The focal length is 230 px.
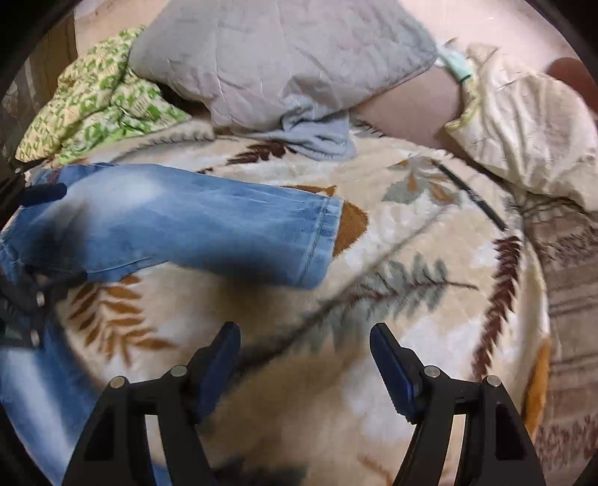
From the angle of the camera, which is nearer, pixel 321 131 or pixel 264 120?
pixel 264 120

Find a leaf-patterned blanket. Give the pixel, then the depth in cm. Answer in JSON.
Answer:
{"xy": [392, 298], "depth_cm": 17.5}

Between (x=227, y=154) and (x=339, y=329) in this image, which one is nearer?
(x=339, y=329)

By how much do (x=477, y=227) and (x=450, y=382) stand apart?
0.249m

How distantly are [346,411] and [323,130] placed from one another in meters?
0.322

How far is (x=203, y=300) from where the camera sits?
166mm

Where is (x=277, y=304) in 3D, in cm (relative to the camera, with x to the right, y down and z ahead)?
(-1.9, 3.1, 16.9)

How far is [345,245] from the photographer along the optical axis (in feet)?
0.652

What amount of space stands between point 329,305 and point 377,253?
0.067 meters

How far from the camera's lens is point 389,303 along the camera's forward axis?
0.173 m

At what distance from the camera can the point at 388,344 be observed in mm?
90

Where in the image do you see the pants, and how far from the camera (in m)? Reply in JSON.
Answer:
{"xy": [195, 221], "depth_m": 0.150}

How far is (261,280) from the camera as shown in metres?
0.178

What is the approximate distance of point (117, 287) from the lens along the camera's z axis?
0.526 ft

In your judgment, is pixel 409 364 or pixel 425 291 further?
pixel 425 291

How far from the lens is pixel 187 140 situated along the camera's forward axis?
27.1cm

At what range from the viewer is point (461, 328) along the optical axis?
0.164 m

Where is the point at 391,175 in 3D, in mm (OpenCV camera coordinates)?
(111, -110, 256)

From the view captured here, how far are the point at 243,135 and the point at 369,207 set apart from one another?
0.193 metres
